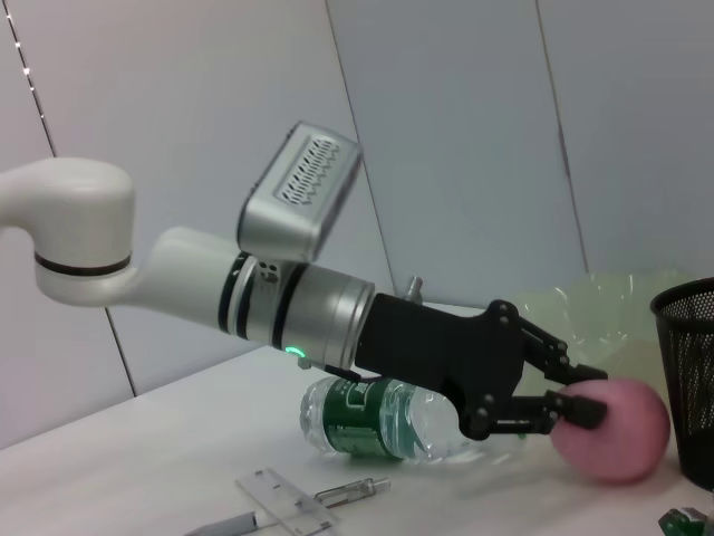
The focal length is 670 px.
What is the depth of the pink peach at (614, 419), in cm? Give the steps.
True size ≈ 6.6 cm
Endpoints: (597, 480), (626, 377)
Apparent size = √((626 - 597)² + (480 - 377)²) = 107 px
Depth = focal length · true size / apparent size = 670 · 6.6 / 107 = 41.3 cm
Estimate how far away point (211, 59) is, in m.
0.883
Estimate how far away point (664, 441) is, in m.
0.398
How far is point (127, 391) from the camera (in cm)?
85.5
